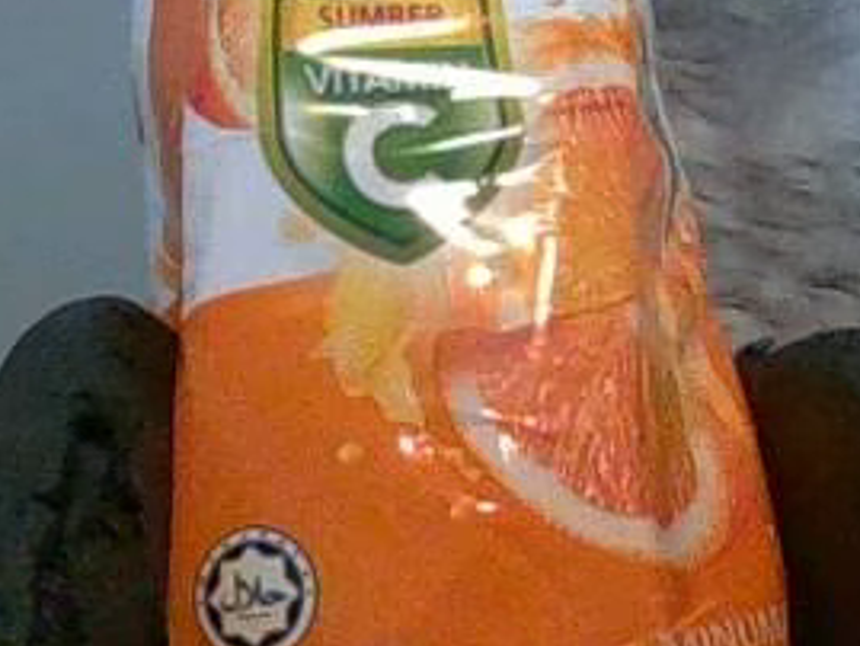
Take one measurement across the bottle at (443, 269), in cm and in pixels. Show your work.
Physical span ~ 3.8 cm
Edge pixels: (161, 283), (701, 257)
Apparent span = sqrt((701 - 161)**2 + (283 - 257)**2) = 541 px
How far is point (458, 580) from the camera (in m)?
0.07
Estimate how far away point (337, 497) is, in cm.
7.7
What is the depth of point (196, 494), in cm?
8.1
